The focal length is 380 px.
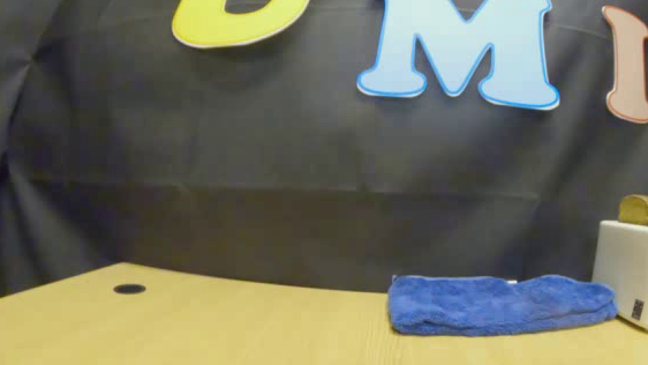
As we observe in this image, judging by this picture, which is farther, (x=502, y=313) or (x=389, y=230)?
(x=389, y=230)

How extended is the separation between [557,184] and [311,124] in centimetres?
47.8

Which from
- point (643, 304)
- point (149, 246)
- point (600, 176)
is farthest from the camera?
point (149, 246)

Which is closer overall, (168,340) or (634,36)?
(168,340)

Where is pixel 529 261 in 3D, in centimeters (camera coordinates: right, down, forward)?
(37.5, 16.3, 58.7)

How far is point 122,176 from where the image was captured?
2.350 feet

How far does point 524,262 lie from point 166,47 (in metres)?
0.895

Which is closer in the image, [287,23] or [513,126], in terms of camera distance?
[513,126]

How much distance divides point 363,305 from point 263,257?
0.218 meters

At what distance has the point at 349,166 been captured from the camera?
2.123 ft

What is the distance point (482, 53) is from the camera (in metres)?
0.635

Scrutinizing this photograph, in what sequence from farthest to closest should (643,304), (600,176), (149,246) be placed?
(149,246)
(600,176)
(643,304)

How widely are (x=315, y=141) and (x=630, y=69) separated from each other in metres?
0.730

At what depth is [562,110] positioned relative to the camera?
1.964 ft

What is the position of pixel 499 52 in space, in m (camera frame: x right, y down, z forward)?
(0.326, -0.304, 0.630)

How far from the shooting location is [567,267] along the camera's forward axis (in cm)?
57.2

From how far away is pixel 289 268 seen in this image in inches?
25.60

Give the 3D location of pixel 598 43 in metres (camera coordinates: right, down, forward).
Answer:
(0.578, -0.386, 0.605)

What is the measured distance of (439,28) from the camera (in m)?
0.656

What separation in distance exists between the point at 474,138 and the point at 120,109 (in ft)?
2.450

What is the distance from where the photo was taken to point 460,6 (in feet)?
2.170

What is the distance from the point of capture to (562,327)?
14.96 inches

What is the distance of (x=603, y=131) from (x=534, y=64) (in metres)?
0.216
